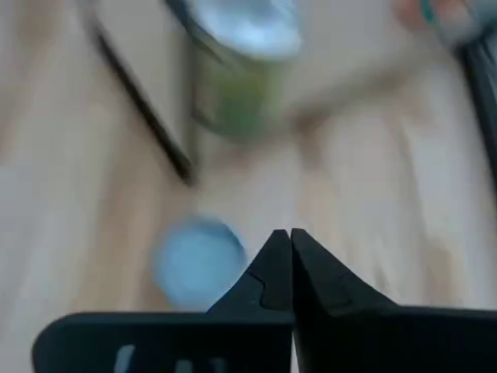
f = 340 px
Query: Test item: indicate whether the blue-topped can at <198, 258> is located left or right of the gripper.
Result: Going by the photo, left.
